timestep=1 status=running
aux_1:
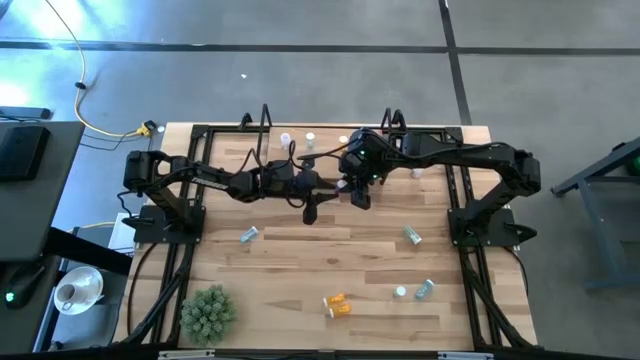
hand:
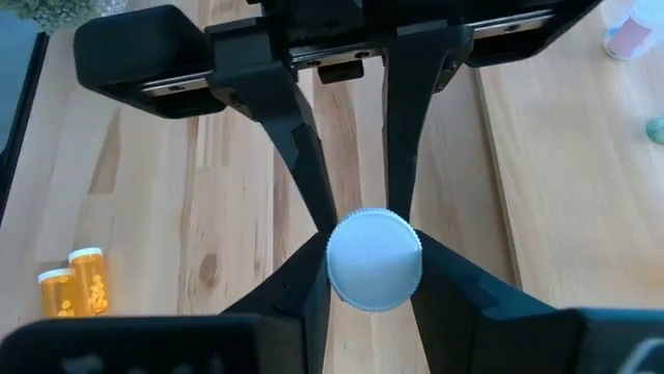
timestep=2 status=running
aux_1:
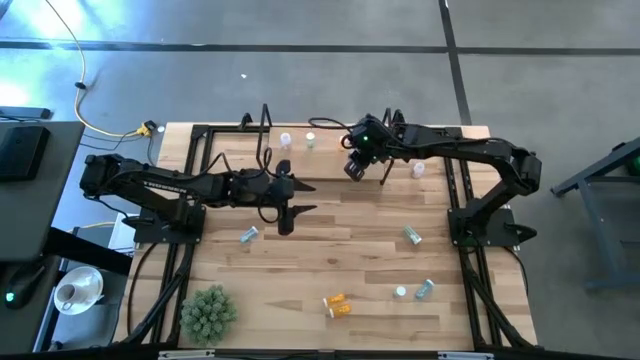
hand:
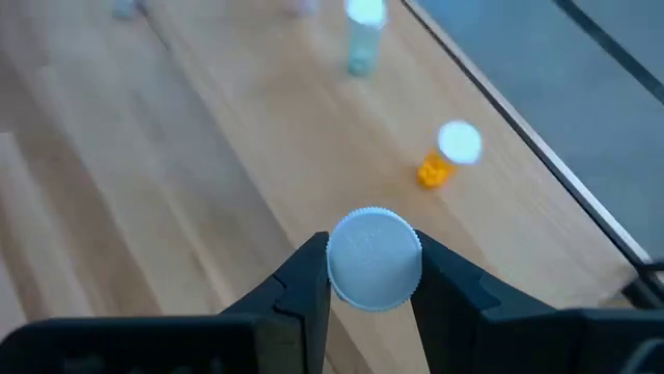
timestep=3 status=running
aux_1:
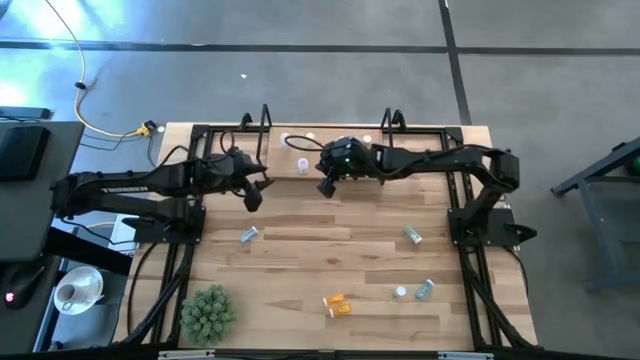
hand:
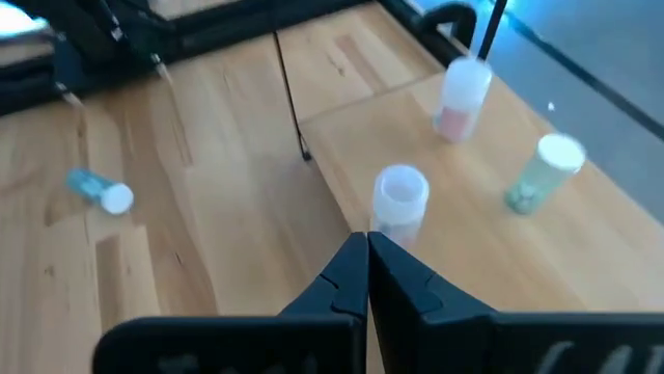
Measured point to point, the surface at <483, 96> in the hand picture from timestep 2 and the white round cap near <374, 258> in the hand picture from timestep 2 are 24 cm apart.
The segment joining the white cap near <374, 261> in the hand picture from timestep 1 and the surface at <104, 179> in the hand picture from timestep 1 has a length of 40 cm.
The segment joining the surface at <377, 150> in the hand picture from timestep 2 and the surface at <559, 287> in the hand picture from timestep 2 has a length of 16 cm.
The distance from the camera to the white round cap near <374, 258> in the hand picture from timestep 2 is 9 cm.
